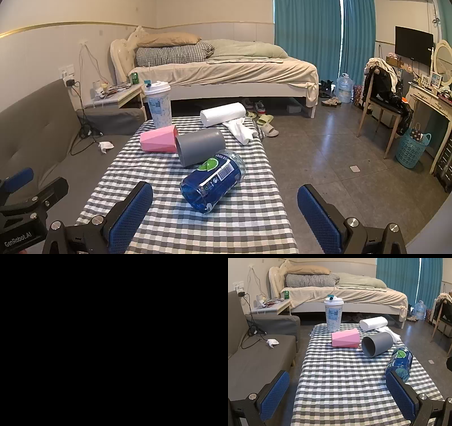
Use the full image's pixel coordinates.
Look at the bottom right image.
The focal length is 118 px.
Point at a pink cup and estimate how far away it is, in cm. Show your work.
Position in the image: (345, 338)
Opposite edges: (331, 338), (359, 338)
Span in pixels = 359 - 331 = 28 px
True span ≈ 9.8 cm
Depth = focal length × true span / span in pixels = 118 × 9.8 / 28 = 41.3 cm
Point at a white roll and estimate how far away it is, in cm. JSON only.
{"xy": [373, 323], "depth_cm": 54.6}
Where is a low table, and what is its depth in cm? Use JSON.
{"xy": [341, 388], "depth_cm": 26.9}
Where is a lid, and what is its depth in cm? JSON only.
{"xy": [334, 301], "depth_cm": 47.2}
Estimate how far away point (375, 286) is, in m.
2.017
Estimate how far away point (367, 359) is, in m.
0.371
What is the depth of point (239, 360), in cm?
58.6
